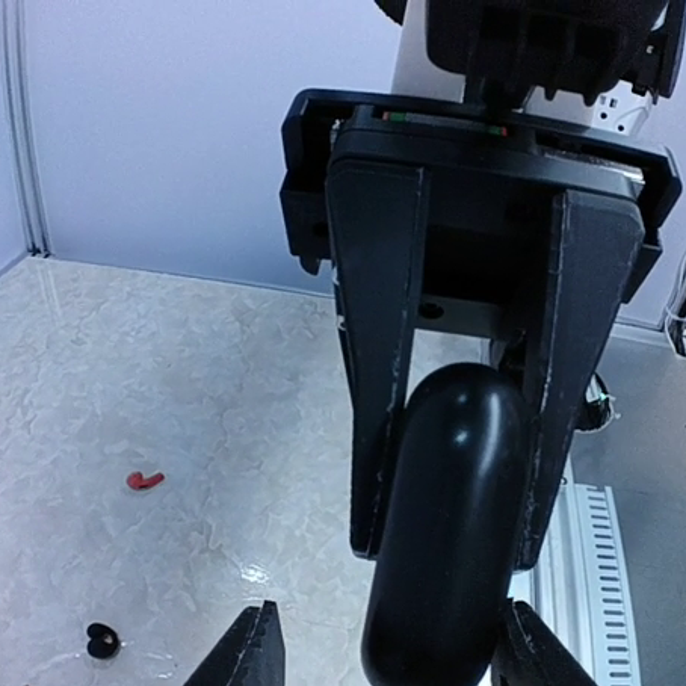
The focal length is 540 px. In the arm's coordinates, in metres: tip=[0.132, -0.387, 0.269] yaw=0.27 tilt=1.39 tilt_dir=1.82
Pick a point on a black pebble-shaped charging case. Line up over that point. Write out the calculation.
Black pebble-shaped charging case: at (446, 605)
Spot straight below the gripper: (384, 627)
Gap right in the picture: about 0.008 m
Gap up in the picture: about -0.006 m, after correcting for the viewing angle (in raw pixels, the point is above the landing spot)
Picture right, in the arm's axes = (cos(yaw), sin(yaw)) = (cos(0.27), sin(0.27)) = (0.964, 0.267)
Picture up, in the arm's axes = (-sin(yaw), cos(yaw)) = (-0.267, 0.964)
Move = gap right * picture right + gap up * picture up = 0.008 * (0.964, 0.267) + (-0.006) * (-0.267, 0.964) = (0.009, -0.004) m
New position = tip + move = (0.132, -0.387) + (0.009, -0.004) = (0.141, -0.391) m
Distance to move = sqrt(0.009^2 + (-0.004)^2) = 0.010 m
Already lined up (within 0.02 m)? 0.010 < 0.02, so yes
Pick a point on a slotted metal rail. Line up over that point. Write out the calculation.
Slotted metal rail: at (582, 605)
Spot straight below the gripper: (384, 627)
Gap right in the picture: about 0.186 m
Gap up in the picture: about 0.137 m
Picture right, in the arm's axes = (cos(yaw), sin(yaw)) = (cos(0.27), sin(0.27)) = (0.964, 0.267)
Picture up, in the arm's axes = (-sin(yaw), cos(yaw)) = (-0.267, 0.964)
Move = gap right * picture right + gap up * picture up = 0.186 * (0.964, 0.267) + 0.137 * (-0.267, 0.964) = (0.143, 0.182) m
New position = tip + move = (0.132, -0.387) + (0.143, 0.182) = (0.275, -0.205) m
Distance to move = sqrt(0.143^2 + 0.182^2) = 0.231 m
Already lined up (within 0.02 m)? 0.231 >= 0.02, so no
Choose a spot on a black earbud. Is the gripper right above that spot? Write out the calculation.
Black earbud: at (103, 641)
Spot straight below the gripper: (384, 627)
Gap right in the picture: about -0.166 m
Gap up in the picture: about 0.084 m, after correcting for the viewing angle (in raw pixels, the point is below the landing spot)
Picture right, in the arm's axes = (cos(yaw), sin(yaw)) = (cos(0.27), sin(0.27)) = (0.964, 0.267)
Picture up, in the arm's axes = (-sin(yaw), cos(yaw)) = (-0.267, 0.964)
Move = gap right * picture right + gap up * picture up = -0.166 * (0.964, 0.267) + 0.084 * (-0.267, 0.964) = (-0.182, 0.037) m
New position = tip + move = (0.132, -0.387) + (-0.182, 0.037) = (-0.050, -0.350) m
Distance to move = sqrt((-0.182)^2 + 0.037^2) = 0.186 m
Lined up (within 0.02 m)? 0.186 >= 0.02, so no
